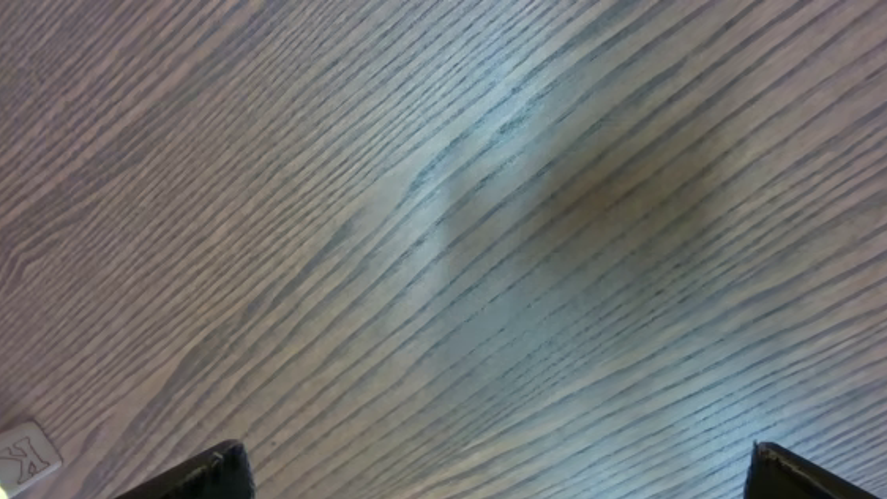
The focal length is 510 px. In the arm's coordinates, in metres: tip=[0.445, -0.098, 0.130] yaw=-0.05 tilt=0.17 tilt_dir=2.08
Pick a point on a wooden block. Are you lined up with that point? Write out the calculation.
Wooden block: at (29, 458)
Going straight down, the gripper lands at: (526, 276)
Offset right in the image ≈ -0.263 m
Offset up in the image ≈ -0.107 m
Image right, in the arm's axes = (cos(yaw), sin(yaw)) = (cos(-0.05), sin(-0.05)) = (0.999, -0.050)
Image up, in the arm's axes = (-sin(yaw), cos(yaw)) = (0.050, 0.999)
Move = offset right × image right + offset up × image up = -0.263 × (0.999, -0.050) + (-0.107) × (0.050, 0.999) = (-0.268, -0.094) m
New position = tip + move = (0.445, -0.098) + (-0.268, -0.094) = (0.177, -0.192) m
Length of the move = √((-0.268)² + (-0.094)²) = 0.284 m
Lined up (within 0.02 m)? 0.284 ≥ 0.02, so no
